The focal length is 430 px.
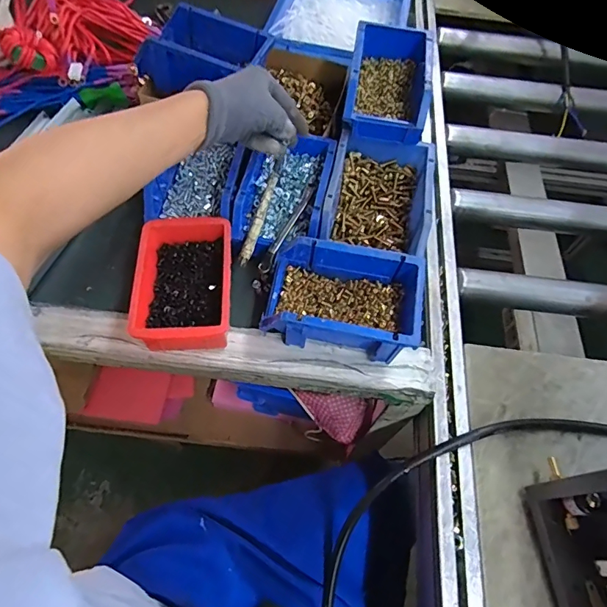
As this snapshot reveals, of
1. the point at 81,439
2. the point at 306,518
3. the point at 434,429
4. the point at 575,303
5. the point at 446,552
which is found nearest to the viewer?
the point at 446,552

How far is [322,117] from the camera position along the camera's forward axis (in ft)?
2.02

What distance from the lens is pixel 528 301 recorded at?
0.60m

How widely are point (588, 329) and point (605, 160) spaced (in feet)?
2.49

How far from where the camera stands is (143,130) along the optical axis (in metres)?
0.34

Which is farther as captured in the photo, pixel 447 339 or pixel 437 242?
pixel 437 242

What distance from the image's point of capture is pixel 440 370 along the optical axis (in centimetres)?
50.7

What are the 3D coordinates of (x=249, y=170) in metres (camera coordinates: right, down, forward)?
(-0.064, -0.158, 0.513)

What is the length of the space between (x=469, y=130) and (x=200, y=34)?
1.511ft

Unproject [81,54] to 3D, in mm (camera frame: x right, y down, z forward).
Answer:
(-324, -363, 628)

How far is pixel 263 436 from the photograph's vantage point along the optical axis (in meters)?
0.80

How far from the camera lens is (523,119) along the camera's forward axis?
3.649 ft

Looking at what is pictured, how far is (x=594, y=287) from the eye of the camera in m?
0.61

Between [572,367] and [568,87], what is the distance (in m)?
0.59

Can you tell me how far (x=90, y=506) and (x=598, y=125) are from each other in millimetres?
1604

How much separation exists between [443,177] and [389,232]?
0.19 m

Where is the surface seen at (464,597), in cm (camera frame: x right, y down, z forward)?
(15.1, 27.5, 40.3)

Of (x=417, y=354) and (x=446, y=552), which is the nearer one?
(x=446, y=552)

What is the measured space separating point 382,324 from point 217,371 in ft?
0.61

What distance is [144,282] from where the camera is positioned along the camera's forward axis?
0.46 metres

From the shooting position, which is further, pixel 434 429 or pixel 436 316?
pixel 436 316

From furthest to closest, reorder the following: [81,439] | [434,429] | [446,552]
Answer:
[81,439], [434,429], [446,552]

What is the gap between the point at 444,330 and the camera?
0.54 metres
